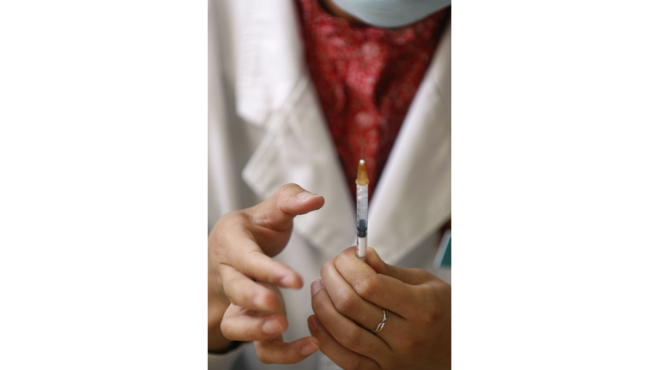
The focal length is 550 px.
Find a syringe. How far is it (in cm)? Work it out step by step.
Pixel: (362, 209)
Endpoints: (361, 259), (362, 159)
Apparent size = √((362 − 361)² + (259 − 159)²) = 100 px
Actual size ≈ 6.8 cm
Distance = focal length × actual size ÷ apparent size = 550 × 6.8 ÷ 100 = 37.4 cm
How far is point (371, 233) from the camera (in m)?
0.385
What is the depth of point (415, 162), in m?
0.404
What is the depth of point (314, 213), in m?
0.383
